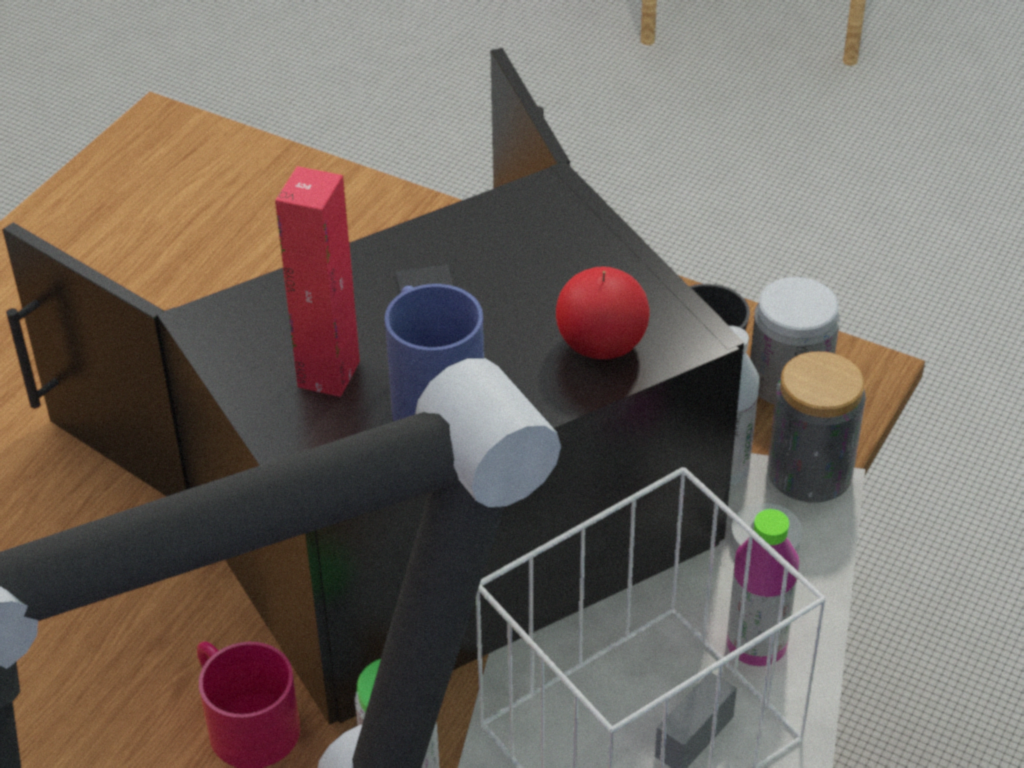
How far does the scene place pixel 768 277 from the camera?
3.215m

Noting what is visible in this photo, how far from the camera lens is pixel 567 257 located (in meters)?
1.811

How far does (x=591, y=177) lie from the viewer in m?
3.408

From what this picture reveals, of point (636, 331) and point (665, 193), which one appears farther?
point (665, 193)

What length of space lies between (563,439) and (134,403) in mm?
458

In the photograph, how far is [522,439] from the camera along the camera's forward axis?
1292 millimetres

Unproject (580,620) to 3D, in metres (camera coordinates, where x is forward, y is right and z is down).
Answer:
(1.751, 0.061, 0.211)

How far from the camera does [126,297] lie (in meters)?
1.778

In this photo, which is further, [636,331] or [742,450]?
[742,450]

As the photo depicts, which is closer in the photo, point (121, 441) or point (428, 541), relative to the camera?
point (428, 541)

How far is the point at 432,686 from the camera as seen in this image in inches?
56.44

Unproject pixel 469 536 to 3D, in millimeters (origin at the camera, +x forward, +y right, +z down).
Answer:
(1348, -29, 105)

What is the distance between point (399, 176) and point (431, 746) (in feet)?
6.158

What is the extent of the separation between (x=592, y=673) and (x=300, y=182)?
1.781ft

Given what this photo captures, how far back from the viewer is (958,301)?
10.396 ft

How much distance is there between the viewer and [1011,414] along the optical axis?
9.791 feet

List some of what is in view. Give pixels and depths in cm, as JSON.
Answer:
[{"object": "jar", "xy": [791, 327], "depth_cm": 196.1}, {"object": "box", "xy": [318, 279], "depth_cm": 159.3}]

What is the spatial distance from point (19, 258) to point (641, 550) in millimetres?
651
